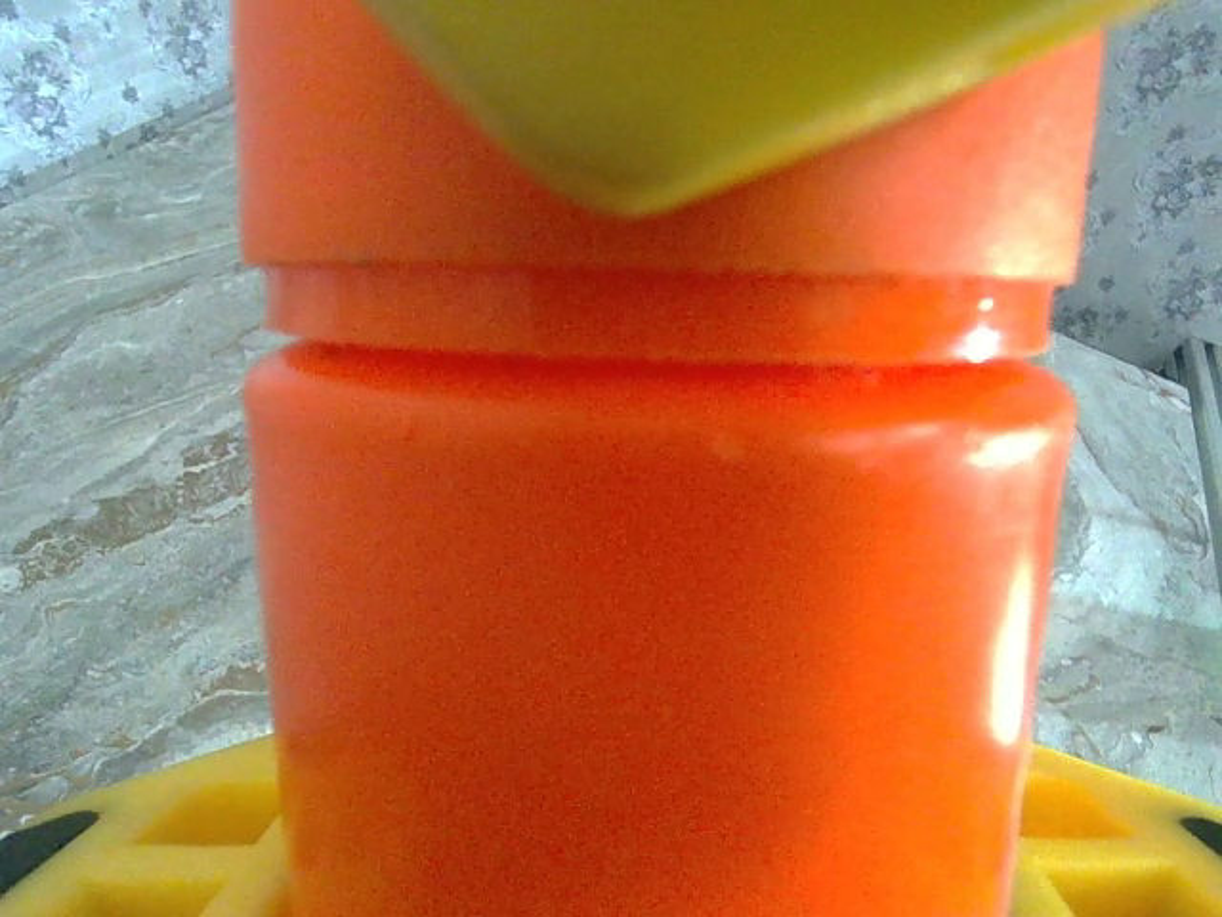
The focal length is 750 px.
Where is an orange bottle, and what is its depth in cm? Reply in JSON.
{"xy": [659, 516], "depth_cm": 4.3}
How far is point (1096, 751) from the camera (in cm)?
33.3
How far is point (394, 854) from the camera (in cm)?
5.1
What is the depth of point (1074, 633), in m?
0.37
